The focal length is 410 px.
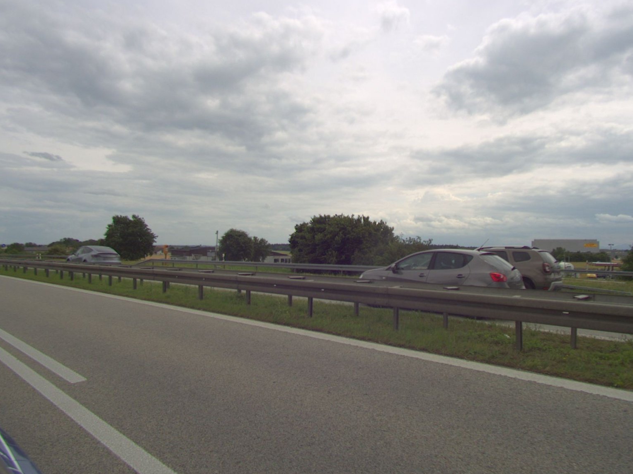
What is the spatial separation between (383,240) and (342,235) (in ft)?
13.2

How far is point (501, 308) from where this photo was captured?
5394 mm

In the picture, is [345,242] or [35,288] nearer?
[35,288]

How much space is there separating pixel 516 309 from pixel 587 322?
80 centimetres

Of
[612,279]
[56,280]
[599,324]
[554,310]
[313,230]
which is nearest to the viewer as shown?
[599,324]

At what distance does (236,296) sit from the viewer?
1185 cm

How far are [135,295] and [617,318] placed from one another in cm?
1135

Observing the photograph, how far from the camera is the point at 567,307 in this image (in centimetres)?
477

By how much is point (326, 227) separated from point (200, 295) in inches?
1097

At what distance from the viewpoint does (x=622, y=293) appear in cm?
655

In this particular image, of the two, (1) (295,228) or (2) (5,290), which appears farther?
(1) (295,228)

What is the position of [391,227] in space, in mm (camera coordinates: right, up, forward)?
(7168, 858, 39141)

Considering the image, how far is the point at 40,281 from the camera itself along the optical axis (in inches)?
699

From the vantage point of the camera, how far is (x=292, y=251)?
1772 inches

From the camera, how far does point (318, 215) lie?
4052 centimetres

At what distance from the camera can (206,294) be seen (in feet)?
40.7

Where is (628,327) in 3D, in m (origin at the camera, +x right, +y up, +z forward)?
(3.39, -0.96, 4.38)

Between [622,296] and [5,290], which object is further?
[5,290]

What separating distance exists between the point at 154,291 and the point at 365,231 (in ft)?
82.8

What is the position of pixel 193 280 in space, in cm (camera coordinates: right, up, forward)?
(-307, -106, 1048)

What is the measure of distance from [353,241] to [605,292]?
29.6 m

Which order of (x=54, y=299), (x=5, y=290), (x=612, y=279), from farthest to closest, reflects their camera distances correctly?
(x=5, y=290) > (x=54, y=299) > (x=612, y=279)

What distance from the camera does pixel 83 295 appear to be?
12611mm
